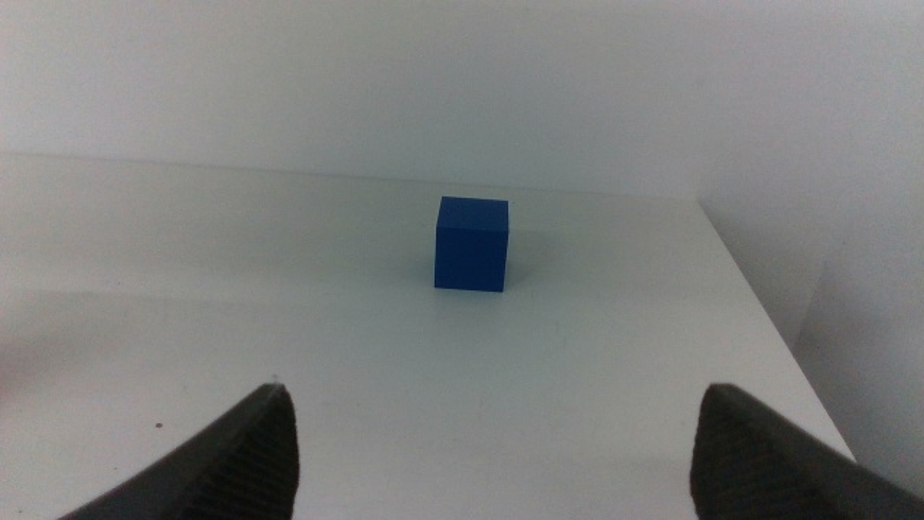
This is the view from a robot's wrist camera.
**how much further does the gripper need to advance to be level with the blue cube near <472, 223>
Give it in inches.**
13.3

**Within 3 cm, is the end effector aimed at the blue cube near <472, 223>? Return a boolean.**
False

